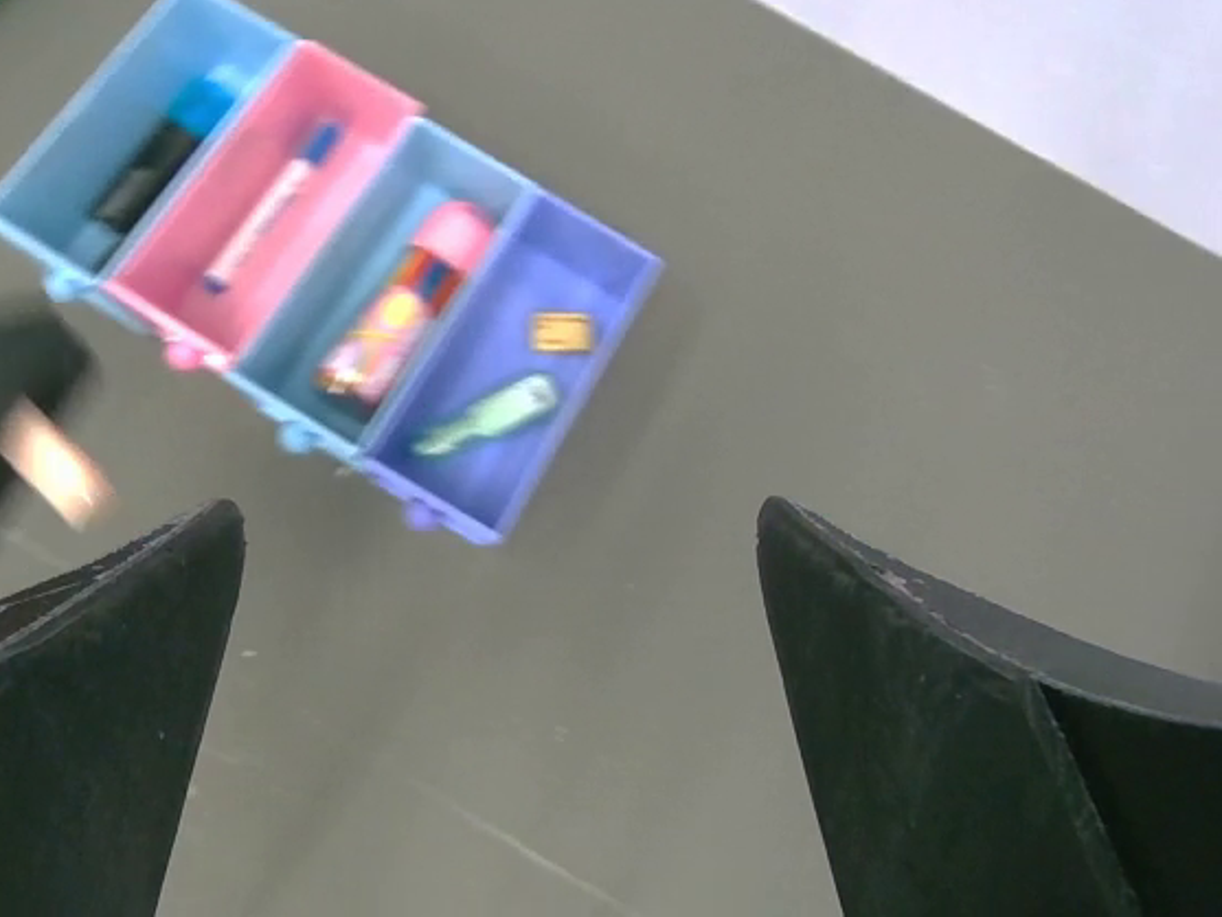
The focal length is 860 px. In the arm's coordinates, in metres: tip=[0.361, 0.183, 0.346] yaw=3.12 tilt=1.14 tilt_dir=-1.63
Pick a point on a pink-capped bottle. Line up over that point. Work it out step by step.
Pink-capped bottle: pixel (448, 246)
Going straight down, the gripper lands at: (448, 597)
Offset right in the image: about -0.006 m
Offset up in the image: about 0.181 m
Image right, in the arm's axes = (cos(yaw), sin(yaw)) = (cos(3.12), sin(3.12)) = (-1.000, 0.022)
Image up, in the arm's axes = (-sin(yaw), cos(yaw)) = (-0.022, -1.000)
Move = offset right * image right + offset up * image up = -0.006 * (-1.000, 0.022) + 0.181 * (-0.022, -1.000) = (0.002, -0.181) m
Goal = tip + move = (0.361, 0.183) + (0.002, -0.181) = (0.363, 0.002) m
Length of the move = sqrt(0.002^2 + (-0.181)^2) = 0.181 m
Lined up before the move (within 0.02 m)? 0.181 >= 0.02, so no
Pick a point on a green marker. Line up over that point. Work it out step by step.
Green marker: pixel (507, 411)
Going straight down, the gripper lands at: (448, 597)
Offset right in the image: about 0.029 m
Offset up in the image: about 0.099 m
Image right, in the arm's axes = (cos(yaw), sin(yaw)) = (cos(3.12), sin(3.12)) = (-1.000, 0.022)
Image up, in the arm's axes = (-sin(yaw), cos(yaw)) = (-0.022, -1.000)
Move = offset right * image right + offset up * image up = 0.029 * (-1.000, 0.022) + 0.099 * (-0.022, -1.000) = (-0.031, -0.098) m
Goal = tip + move = (0.361, 0.183) + (-0.031, -0.098) = (0.330, 0.085) m
Length of the move = sqrt((-0.031)^2 + (-0.098)^2) = 0.103 m
Lined up before the move (within 0.02 m)? 0.103 >= 0.02, so no
